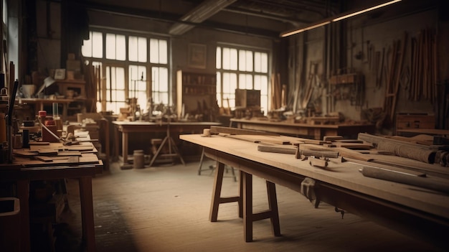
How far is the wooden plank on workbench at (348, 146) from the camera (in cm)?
261.4
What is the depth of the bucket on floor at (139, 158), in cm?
683.2
